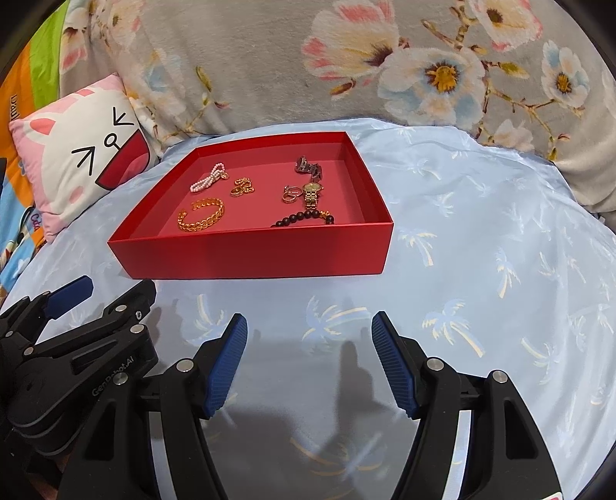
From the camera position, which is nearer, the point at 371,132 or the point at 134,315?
the point at 134,315

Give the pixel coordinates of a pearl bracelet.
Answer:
[208,181]

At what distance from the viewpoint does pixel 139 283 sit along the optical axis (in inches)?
4.91

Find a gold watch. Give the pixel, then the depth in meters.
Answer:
(311, 192), 0.256 meters

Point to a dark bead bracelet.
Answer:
(304, 219)

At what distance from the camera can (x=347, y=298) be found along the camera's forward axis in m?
0.171

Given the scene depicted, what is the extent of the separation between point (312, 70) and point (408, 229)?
36.0cm

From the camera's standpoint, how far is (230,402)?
117mm

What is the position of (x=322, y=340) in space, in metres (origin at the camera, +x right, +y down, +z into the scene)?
(0.008, 0.053, 0.148)

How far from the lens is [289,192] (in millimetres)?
282

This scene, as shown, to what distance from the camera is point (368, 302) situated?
0.549 feet

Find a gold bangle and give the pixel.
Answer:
(201,219)

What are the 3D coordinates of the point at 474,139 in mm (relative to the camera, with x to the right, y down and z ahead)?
(358, -260, 377)

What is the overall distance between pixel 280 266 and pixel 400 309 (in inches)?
3.70

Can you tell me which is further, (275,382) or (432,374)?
(275,382)

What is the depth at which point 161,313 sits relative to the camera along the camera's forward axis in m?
0.164

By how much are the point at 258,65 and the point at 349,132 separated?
23.0 centimetres

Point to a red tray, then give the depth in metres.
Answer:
(250,255), 0.169 metres

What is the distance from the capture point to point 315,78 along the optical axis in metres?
0.359

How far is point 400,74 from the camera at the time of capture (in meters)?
0.317

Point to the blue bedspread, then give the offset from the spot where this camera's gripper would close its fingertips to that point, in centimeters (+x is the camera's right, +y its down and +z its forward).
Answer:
(481,249), offset (17.1, -4.5, 6.4)

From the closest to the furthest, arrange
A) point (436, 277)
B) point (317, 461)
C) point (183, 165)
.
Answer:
point (317, 461), point (436, 277), point (183, 165)
